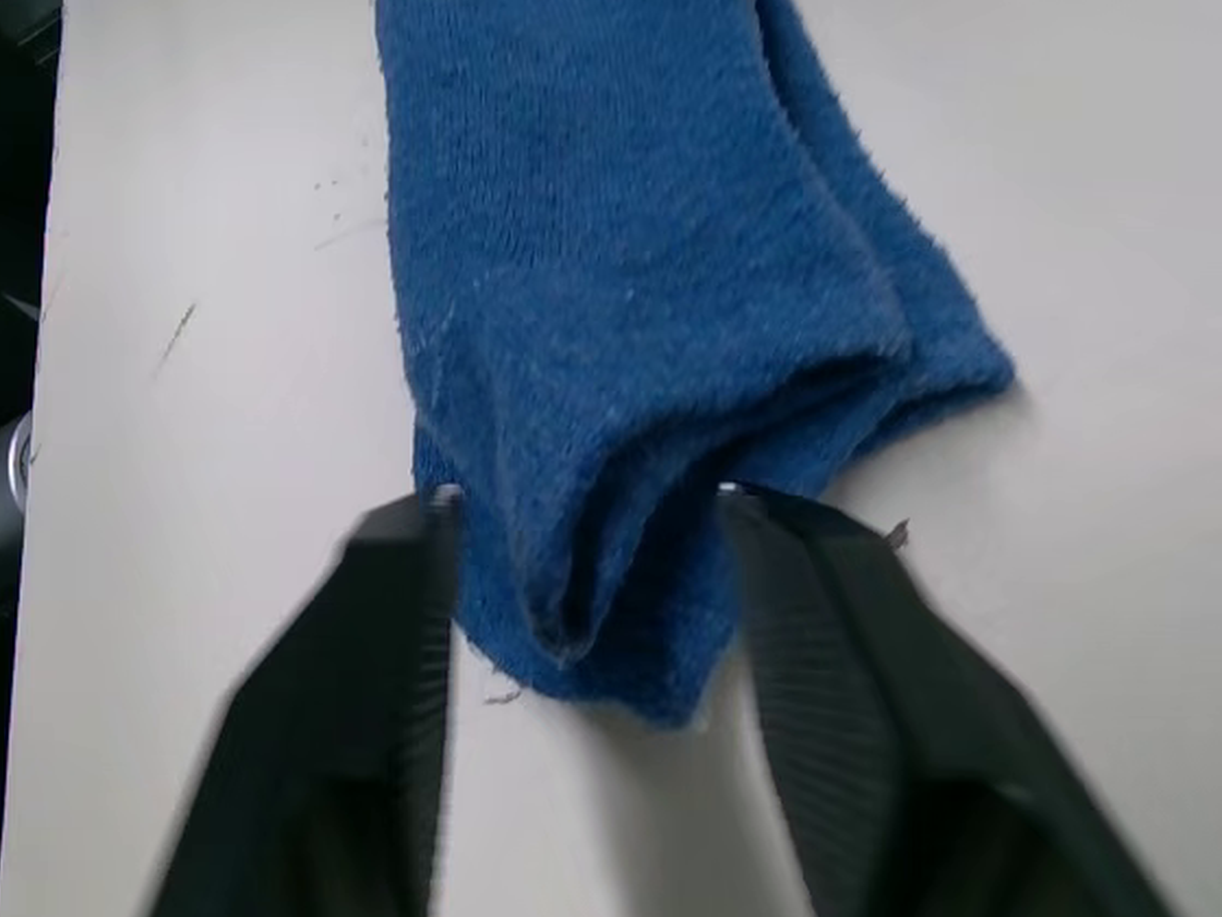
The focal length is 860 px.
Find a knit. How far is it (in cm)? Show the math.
Location: (666, 284)
Opposite edges: (401, 328), (952, 266)
Size in pixels = sqrt((952 - 401)**2 + (328 - 266)**2) = 554 px
Actual size ~ 8.3 cm
Distance from the camera = focal length * actual size / size in pixels = 860 * 8.3 / 554 = 12.9 cm
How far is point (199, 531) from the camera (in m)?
0.164
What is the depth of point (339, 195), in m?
0.185
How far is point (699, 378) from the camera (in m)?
0.106
